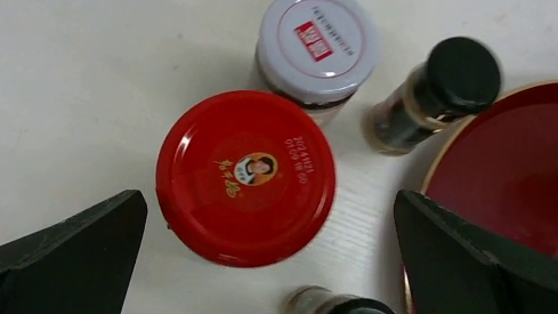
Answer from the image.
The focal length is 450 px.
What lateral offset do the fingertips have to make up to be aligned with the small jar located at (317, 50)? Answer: Right by 2.2 cm
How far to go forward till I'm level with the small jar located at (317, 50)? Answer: 9.8 cm
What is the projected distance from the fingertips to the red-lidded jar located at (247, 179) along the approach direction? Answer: 1.2 cm
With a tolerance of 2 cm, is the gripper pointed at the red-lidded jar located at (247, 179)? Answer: Yep
